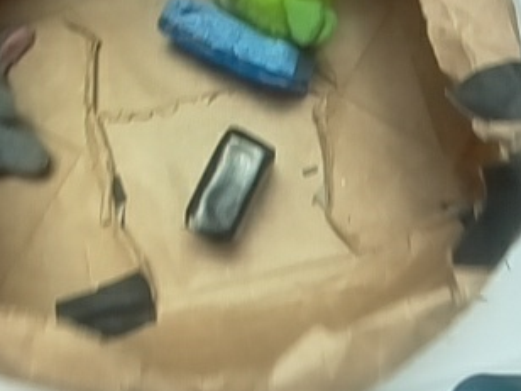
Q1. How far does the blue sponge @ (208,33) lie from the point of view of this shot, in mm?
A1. 252 mm

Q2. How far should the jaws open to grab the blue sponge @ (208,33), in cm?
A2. 2.1 cm

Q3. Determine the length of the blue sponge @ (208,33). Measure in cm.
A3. 7.5 cm

